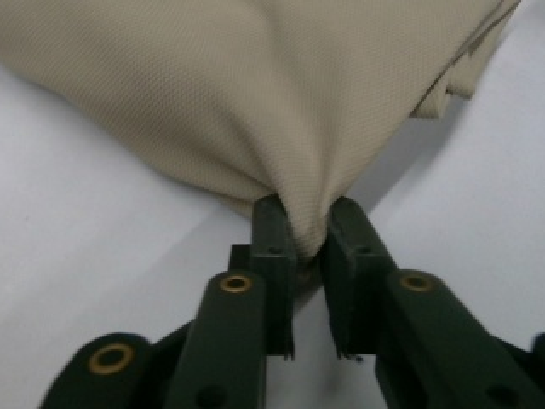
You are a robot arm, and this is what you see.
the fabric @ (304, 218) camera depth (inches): 3
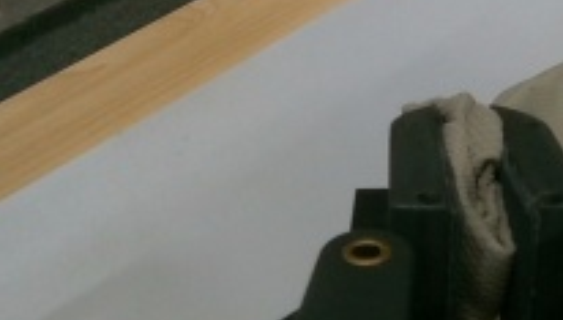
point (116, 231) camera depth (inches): 15
